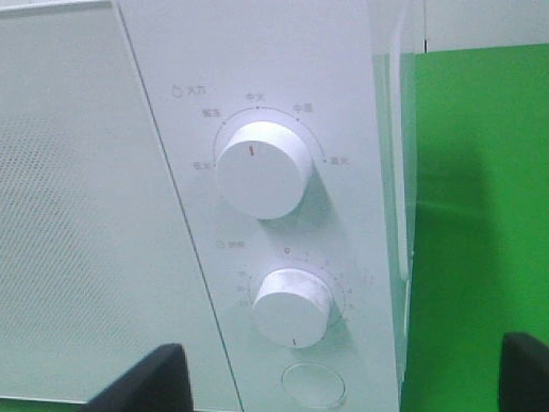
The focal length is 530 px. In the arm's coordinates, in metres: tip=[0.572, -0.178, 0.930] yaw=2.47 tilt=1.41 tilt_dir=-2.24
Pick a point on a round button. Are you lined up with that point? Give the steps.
Round button: at (312, 386)
Spot straight below the gripper: below the picture
Offset right in the picture ≈ -0.011 m
Offset up in the picture ≈ 0.120 m
Picture right, in the arm's axes = (cos(yaw), sin(yaw)) = (cos(2.47), sin(2.47)) = (-0.783, 0.622)
Picture up, in the arm's axes = (-sin(yaw), cos(yaw)) = (-0.622, -0.783)
Move = offset right × picture right + offset up × picture up = -0.011 × (-0.783, 0.622) + 0.120 × (-0.622, -0.783) = (-0.066, -0.101) m
Target = tip + move = (0.572, -0.178) + (-0.066, -0.101) = (0.506, -0.279) m
Distance to move = √((-0.066)² + (-0.101)²) = 0.121 m
Lined up (within 0.02 m)? 0.121 ≥ 0.02, so no
